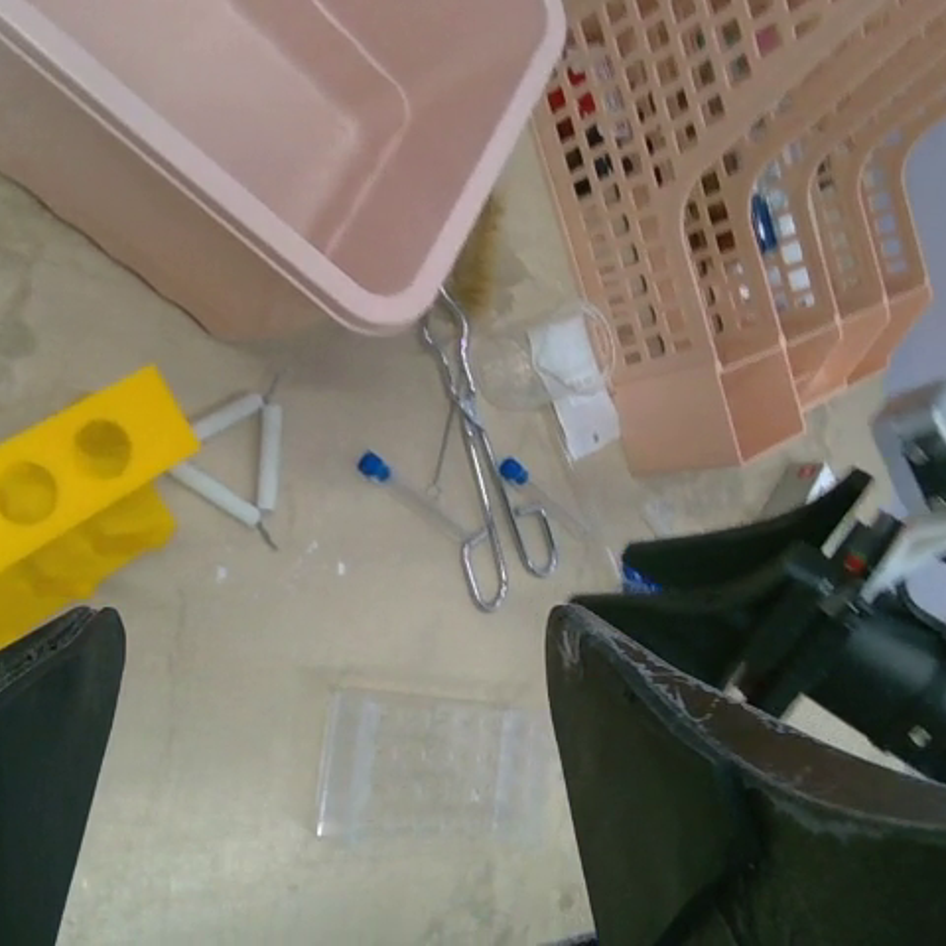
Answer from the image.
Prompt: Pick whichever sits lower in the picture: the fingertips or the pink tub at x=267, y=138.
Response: The fingertips.

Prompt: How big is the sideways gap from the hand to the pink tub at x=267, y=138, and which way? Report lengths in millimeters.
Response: 52 millimeters to the left.

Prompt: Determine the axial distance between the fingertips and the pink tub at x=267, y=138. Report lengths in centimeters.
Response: Approx. 37.3 centimeters.

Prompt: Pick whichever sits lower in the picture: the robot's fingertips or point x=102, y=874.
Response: Point x=102, y=874.

